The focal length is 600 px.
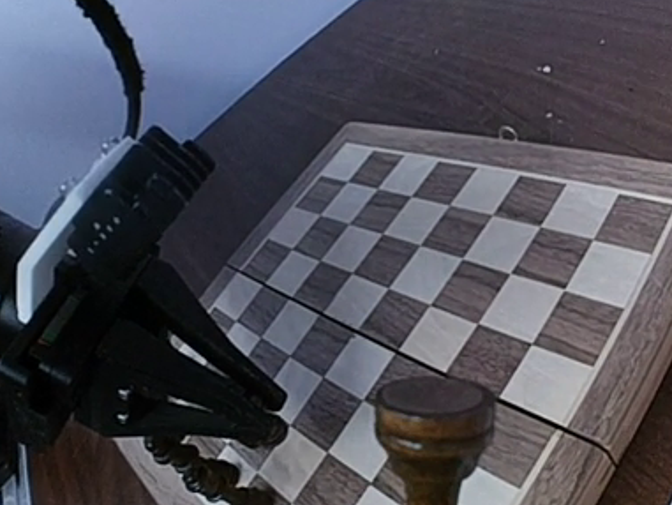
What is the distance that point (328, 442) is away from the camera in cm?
27.4

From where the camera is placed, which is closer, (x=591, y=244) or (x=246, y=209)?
(x=591, y=244)

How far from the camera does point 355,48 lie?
1.967 ft

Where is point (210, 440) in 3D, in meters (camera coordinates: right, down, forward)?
(-0.071, 0.103, 0.318)

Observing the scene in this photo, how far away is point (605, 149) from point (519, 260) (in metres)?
0.106

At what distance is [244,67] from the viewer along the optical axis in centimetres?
71.2

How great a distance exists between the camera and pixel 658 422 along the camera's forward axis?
0.214 meters

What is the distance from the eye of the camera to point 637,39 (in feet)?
1.213

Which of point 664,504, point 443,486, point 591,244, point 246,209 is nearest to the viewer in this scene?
point 443,486

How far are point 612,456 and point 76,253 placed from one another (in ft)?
0.685

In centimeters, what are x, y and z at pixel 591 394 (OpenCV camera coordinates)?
(9.9, 5.7, 21.5)

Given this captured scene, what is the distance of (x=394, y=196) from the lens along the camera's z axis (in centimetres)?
36.3

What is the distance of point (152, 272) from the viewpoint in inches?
9.30

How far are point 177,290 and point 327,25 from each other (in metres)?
0.588

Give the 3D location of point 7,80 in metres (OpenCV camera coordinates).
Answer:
(-0.379, -0.189, 0.597)

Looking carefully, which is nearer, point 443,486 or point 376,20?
point 443,486

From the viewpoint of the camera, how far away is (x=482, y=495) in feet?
0.705

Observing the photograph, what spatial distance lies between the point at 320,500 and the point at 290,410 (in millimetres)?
57

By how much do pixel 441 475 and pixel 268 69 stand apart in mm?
712

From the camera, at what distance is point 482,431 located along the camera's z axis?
75 mm

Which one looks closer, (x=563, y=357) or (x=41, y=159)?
(x=563, y=357)

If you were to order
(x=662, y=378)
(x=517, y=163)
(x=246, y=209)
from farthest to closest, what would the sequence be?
(x=246, y=209) → (x=517, y=163) → (x=662, y=378)

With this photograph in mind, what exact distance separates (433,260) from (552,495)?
143mm
